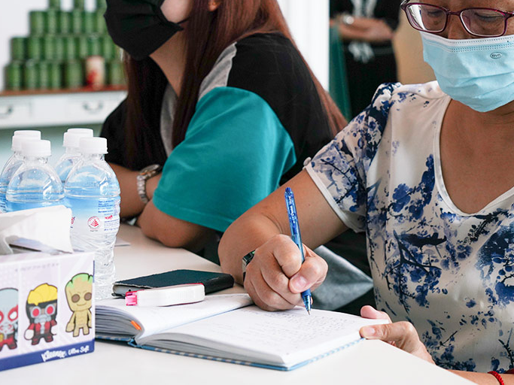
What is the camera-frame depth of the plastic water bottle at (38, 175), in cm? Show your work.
Edges: (33, 139), (33, 208)
Actual size across the view ≈ 10.3 cm
Apparent size = 208 - 139 = 69 px
Focal length ≈ 760 px
Depth = focal length * actual size / apparent size = 760 * 10.3 / 69 = 113.4 cm
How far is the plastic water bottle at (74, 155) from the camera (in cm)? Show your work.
Edges: (91, 129), (60, 179)
Actual size across the view ≈ 9.3 cm
Apparent size = sqrt((91 - 60)^2 + (179 - 129)^2) = 59 px
Depth = focal length * actual size / apparent size = 760 * 9.3 / 59 = 119.8 cm
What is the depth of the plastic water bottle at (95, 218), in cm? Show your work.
Edges: (95, 137), (95, 299)
Actual size across the view ≈ 23.5 cm
Apparent size = 299 - 137 = 162 px
Depth = focal length * actual size / apparent size = 760 * 23.5 / 162 = 110.2 cm
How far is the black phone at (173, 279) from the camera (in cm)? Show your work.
Edges: (114, 283), (233, 280)
Actual size across the view ≈ 17.3 cm
Apparent size = sqrt((233 - 114)^2 + (283 - 280)^2) = 119 px
Depth = focal length * actual size / apparent size = 760 * 17.3 / 119 = 110.5 cm
